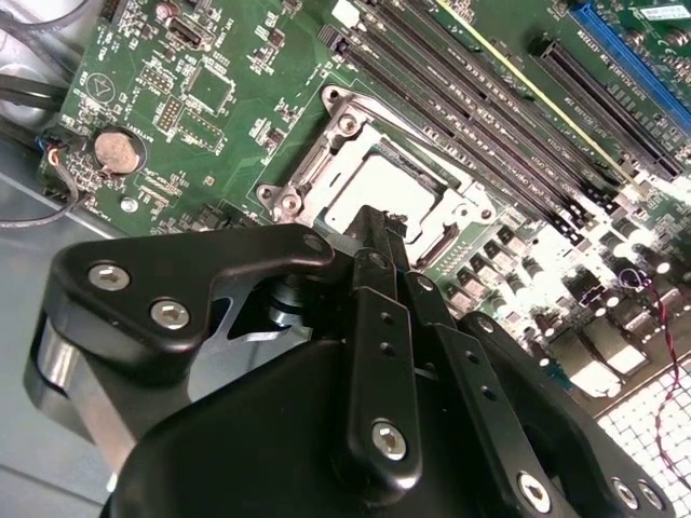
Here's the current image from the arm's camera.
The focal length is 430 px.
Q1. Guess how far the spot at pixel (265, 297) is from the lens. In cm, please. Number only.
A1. 11

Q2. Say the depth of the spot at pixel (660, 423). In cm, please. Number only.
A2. 21

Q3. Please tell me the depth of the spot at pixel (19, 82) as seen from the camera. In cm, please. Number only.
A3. 20

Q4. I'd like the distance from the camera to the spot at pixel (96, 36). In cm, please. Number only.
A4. 18

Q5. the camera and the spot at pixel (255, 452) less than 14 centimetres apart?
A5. Yes.

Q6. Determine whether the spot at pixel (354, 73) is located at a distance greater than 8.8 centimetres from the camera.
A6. Yes.

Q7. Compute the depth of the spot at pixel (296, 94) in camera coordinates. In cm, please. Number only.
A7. 19

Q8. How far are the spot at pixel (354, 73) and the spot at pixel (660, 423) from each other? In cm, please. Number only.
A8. 22

